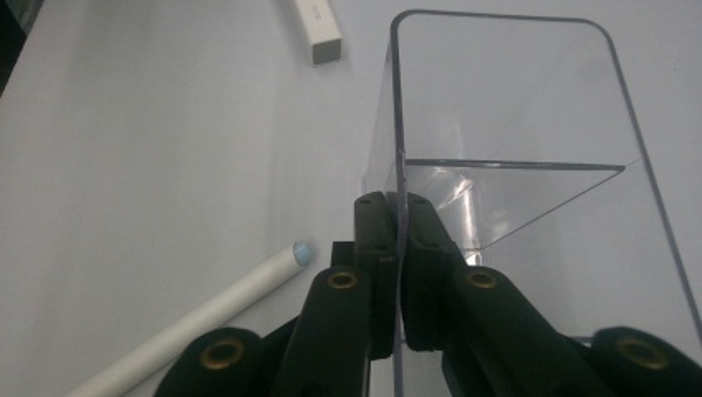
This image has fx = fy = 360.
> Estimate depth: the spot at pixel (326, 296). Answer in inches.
2.7 inches
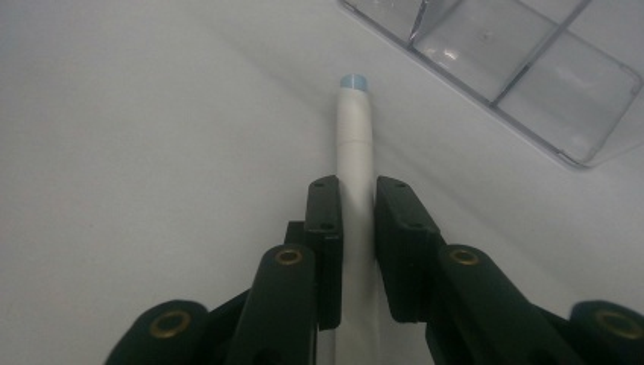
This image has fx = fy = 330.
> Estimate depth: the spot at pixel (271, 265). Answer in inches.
2.5 inches
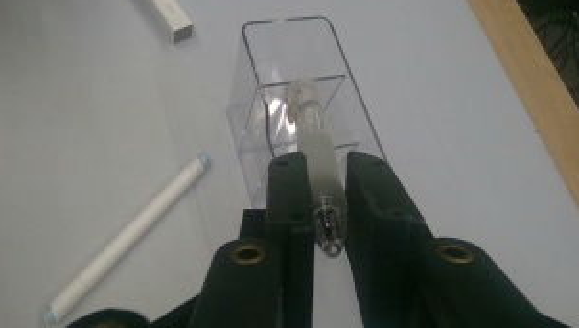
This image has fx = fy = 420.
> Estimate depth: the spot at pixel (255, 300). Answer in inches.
2.4 inches
